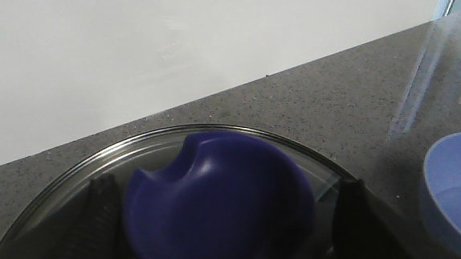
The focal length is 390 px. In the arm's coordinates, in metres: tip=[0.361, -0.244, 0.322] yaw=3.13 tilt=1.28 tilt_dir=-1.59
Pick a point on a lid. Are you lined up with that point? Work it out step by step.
Lid: at (150, 146)
Spot straight below the gripper: (228, 226)
Error right in the picture ≈ -0.038 m
Error up in the picture ≈ 0.075 m
Picture right, in the arm's axes = (cos(yaw), sin(yaw)) = (cos(3.13), sin(3.13)) = (-1.000, 0.012)
Picture up, in the arm's axes = (-sin(yaw), cos(yaw)) = (-0.012, -1.000)
Move = error right · picture right + error up · picture up = -0.038 · (-1.000, 0.012) + 0.075 · (-0.012, -1.000) = (0.037, -0.075) m
Target = tip + move = (0.361, -0.244) + (0.037, -0.075) = (0.398, -0.319) m
Distance to move = √(0.037² + (-0.075)²) = 0.084 m
Lined up (within 0.02 m)? 0.084 ≥ 0.02, so no
